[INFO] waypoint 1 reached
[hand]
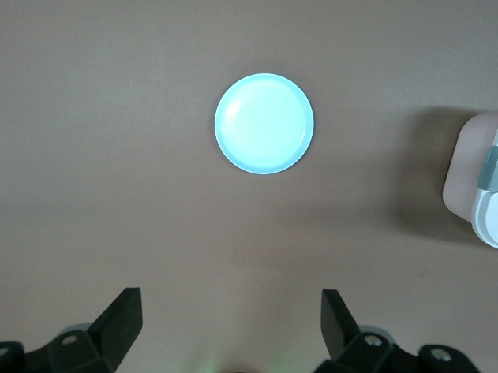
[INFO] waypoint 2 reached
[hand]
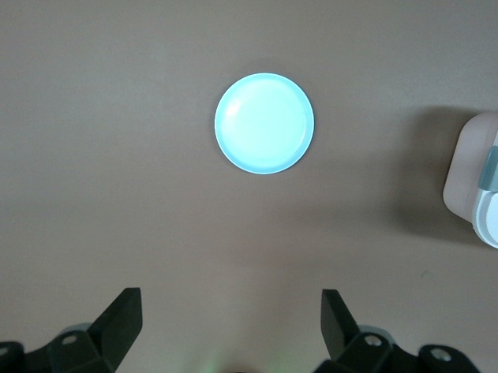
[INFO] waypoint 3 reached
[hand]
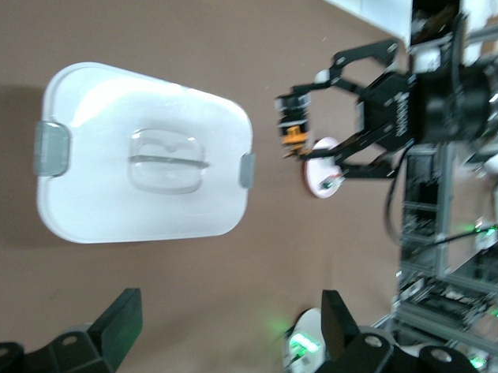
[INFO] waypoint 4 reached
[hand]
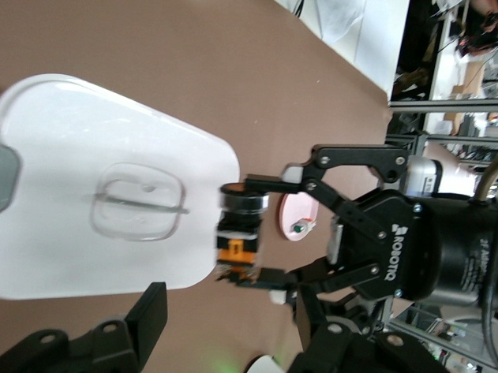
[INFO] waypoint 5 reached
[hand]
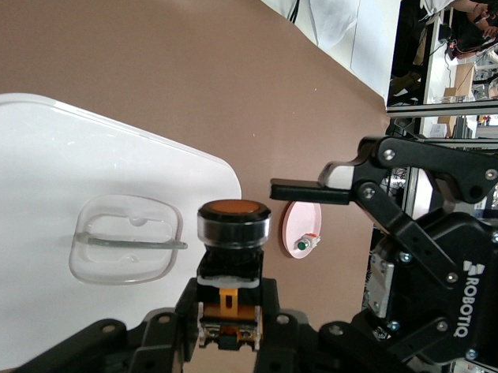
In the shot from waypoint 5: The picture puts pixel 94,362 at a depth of 98mm.
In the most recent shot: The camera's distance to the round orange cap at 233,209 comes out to 139mm.
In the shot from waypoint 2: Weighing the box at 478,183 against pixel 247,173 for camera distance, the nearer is the box at 478,183.
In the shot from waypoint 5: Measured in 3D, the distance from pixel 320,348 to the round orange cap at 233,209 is 65mm.
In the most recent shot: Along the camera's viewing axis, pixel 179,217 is 376mm out.
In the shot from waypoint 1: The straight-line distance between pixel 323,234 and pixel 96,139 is 503mm.
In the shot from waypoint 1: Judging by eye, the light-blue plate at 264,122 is 586mm from the camera.
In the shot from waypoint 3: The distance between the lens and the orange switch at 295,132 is 330mm.
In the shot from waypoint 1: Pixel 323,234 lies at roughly 630mm from the camera.
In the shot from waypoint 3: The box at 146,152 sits 443mm from the camera.
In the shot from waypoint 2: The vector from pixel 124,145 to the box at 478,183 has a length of 619mm.
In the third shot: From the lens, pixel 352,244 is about 1123mm away.
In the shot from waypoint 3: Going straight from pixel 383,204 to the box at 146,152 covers 1080mm.
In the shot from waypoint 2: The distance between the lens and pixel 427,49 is 551mm.
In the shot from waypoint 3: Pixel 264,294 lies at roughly 844mm from the camera.
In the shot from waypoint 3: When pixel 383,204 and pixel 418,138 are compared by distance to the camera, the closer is pixel 418,138.
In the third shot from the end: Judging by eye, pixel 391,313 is 1408mm from the camera.
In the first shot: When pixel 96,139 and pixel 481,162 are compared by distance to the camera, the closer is pixel 481,162.
